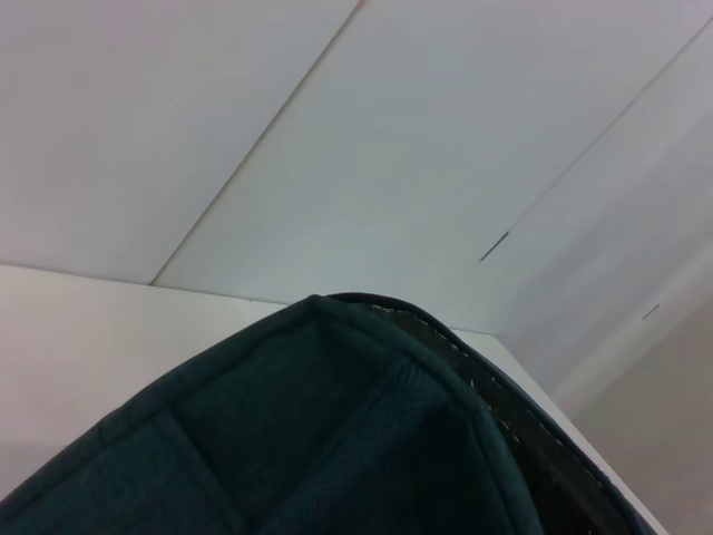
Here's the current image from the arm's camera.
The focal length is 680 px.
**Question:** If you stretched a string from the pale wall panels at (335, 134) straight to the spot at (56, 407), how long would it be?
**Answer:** approx 24.4 cm

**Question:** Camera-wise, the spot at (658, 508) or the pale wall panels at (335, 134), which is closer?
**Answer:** I'd say the pale wall panels at (335, 134).

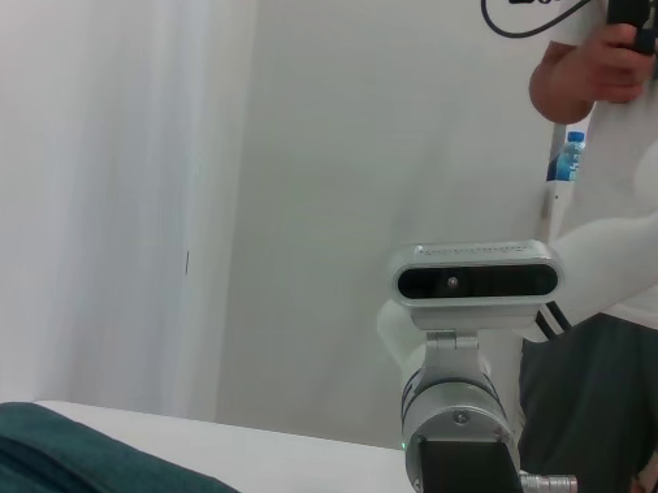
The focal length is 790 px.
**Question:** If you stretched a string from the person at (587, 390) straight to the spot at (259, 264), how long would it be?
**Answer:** approx 84.5 cm

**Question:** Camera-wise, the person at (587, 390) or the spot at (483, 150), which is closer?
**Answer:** I'd say the person at (587, 390).

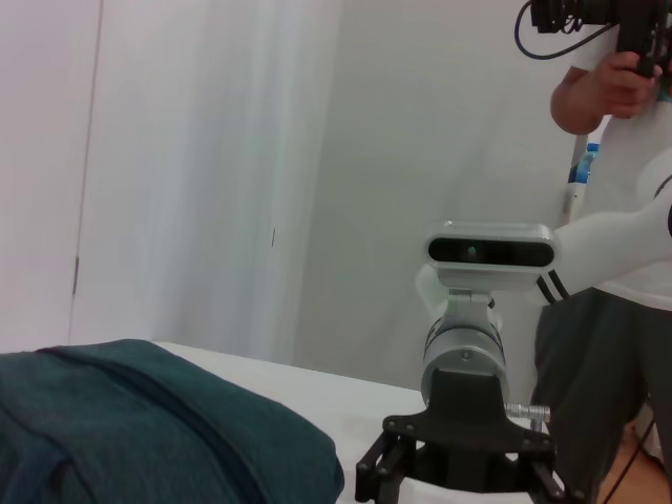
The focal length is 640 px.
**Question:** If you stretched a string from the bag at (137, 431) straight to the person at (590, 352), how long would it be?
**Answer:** approx 118.1 cm

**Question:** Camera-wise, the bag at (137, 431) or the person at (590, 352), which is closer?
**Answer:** I'd say the bag.

